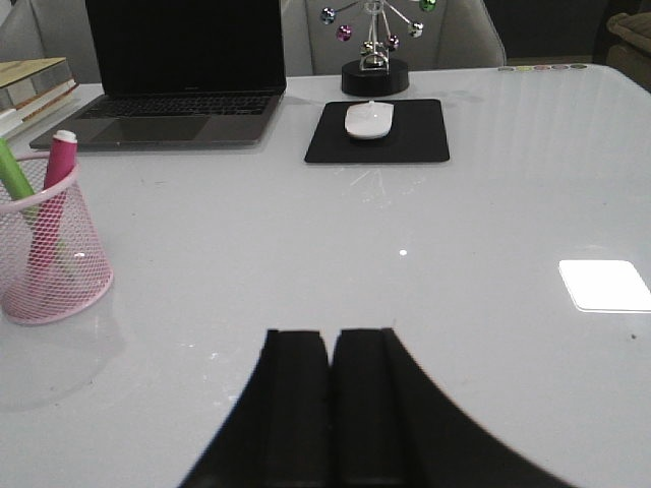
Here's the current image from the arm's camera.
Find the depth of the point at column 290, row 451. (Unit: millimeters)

77 millimeters

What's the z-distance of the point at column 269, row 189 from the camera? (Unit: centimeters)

52.5 centimeters

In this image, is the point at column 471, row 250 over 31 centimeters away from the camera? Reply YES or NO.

YES

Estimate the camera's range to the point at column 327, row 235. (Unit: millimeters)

446 millimeters

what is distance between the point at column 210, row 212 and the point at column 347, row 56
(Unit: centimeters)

63.0 centimeters

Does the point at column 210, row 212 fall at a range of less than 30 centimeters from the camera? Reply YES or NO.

NO

